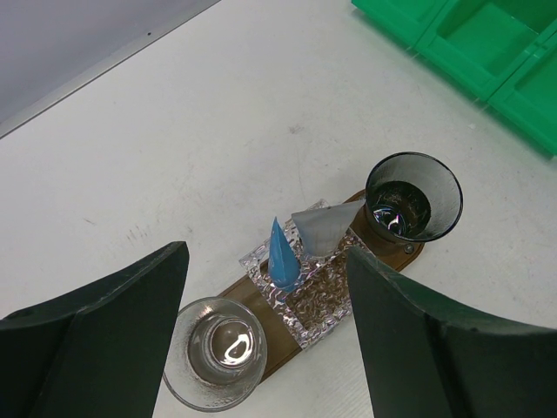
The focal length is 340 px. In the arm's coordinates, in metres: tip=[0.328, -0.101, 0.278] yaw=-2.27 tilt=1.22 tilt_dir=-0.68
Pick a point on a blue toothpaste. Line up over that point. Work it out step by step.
Blue toothpaste: at (283, 257)
Going straight down, the gripper lands at: (279, 292)
Error right in the picture ≈ 0.005 m
Error up in the picture ≈ 0.019 m
Picture right, in the arm's axes = (cos(yaw), sin(yaw)) = (cos(-2.27), sin(-2.27)) = (-0.644, -0.765)
Picture up, in the arm's axes = (-sin(yaw), cos(yaw)) = (0.765, -0.644)
Move = error right × picture right + error up × picture up = 0.005 × (-0.644, -0.765) + 0.019 × (0.765, -0.644) = (0.011, -0.016) m
Goal = tip + move = (0.328, -0.101) + (0.011, -0.016) = (0.339, -0.117) m
Length of the move = √(0.011² + (-0.016)²) = 0.019 m
Lined up already (within 0.02 m)? 0.019 < 0.02, so yes
